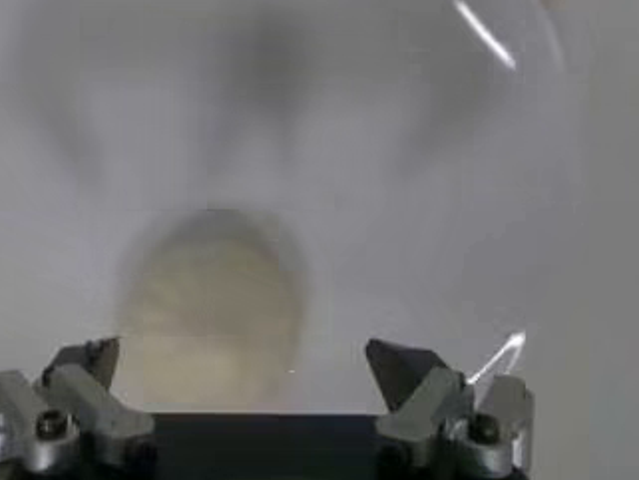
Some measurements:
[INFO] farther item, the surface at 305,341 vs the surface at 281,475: the surface at 305,341
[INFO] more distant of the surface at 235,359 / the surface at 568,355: the surface at 568,355
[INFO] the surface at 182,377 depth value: 30.0 centimeters
